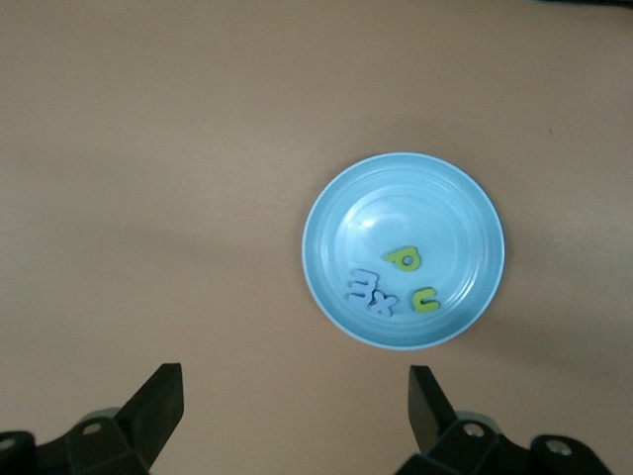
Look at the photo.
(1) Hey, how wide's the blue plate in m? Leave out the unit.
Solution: 0.197
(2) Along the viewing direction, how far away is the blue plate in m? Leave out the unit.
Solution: 0.402
